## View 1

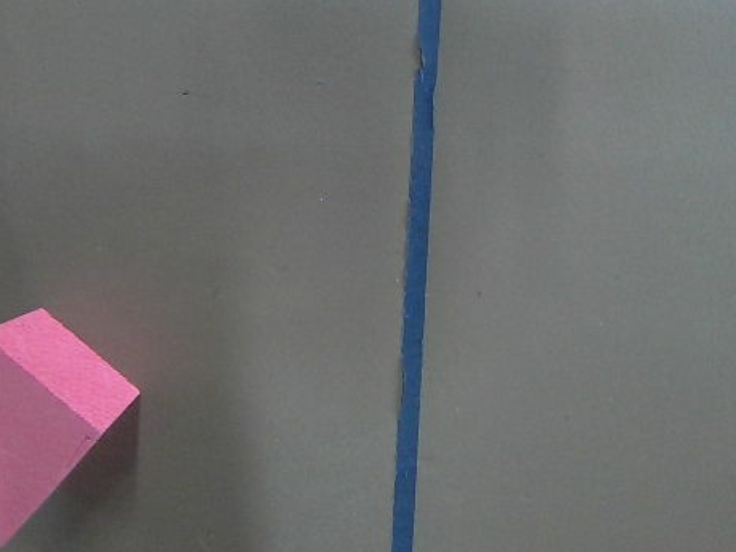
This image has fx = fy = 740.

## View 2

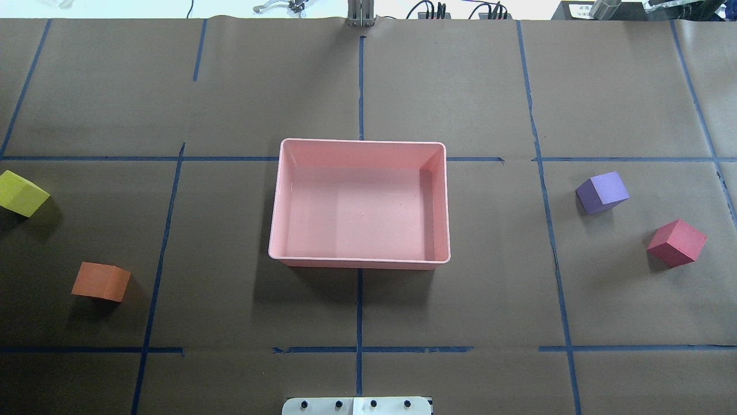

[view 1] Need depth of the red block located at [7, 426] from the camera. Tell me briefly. It's 28.3 cm away.
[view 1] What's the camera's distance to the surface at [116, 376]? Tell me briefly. It's about 33.8 cm away.
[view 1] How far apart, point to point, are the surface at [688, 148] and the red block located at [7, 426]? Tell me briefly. I'd say 31.4 cm.
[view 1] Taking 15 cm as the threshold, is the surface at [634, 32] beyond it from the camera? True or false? True.
